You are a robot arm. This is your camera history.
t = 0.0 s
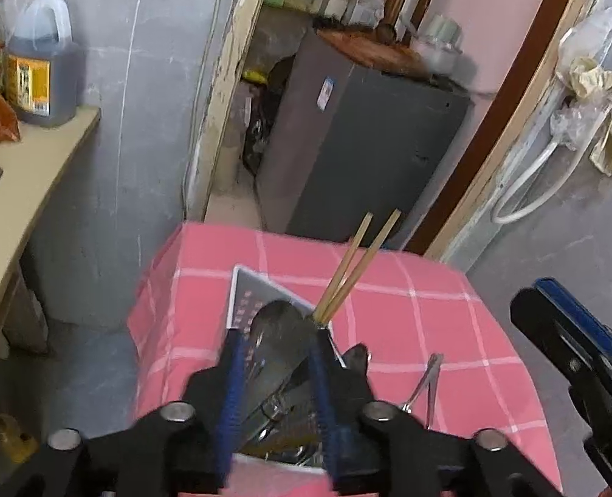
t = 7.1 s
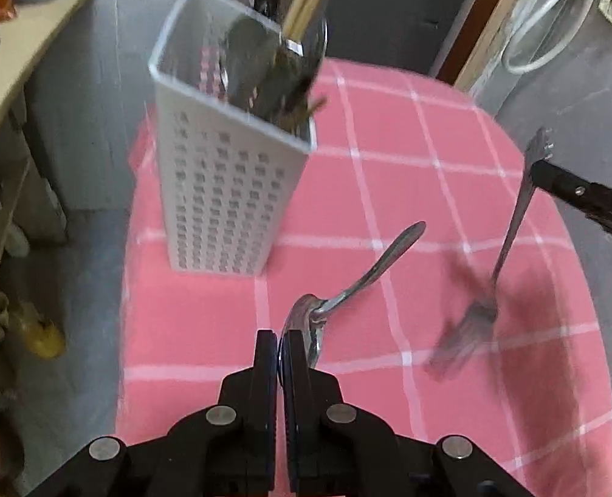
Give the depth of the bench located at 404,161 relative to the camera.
15.5 inches
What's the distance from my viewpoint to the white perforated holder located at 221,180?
7.2 inches
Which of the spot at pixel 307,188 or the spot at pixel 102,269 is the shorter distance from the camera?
the spot at pixel 307,188
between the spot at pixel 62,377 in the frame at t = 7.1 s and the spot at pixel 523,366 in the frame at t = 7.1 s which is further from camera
the spot at pixel 62,377 in the frame at t = 7.1 s
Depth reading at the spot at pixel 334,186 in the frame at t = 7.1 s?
13.8 inches
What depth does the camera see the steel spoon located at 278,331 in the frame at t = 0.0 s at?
9.8 inches
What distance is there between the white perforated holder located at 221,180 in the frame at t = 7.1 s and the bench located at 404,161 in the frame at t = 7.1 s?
10.5 inches
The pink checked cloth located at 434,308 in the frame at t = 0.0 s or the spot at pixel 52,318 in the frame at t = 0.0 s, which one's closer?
the pink checked cloth located at 434,308 in the frame at t = 0.0 s
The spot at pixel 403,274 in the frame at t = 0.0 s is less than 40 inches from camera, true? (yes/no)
yes
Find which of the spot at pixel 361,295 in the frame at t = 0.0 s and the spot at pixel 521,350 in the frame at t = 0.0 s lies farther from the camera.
the spot at pixel 521,350 in the frame at t = 0.0 s
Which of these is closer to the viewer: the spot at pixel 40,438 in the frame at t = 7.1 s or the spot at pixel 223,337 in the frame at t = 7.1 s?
the spot at pixel 223,337 in the frame at t = 7.1 s
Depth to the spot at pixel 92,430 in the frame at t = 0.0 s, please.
32.5 inches
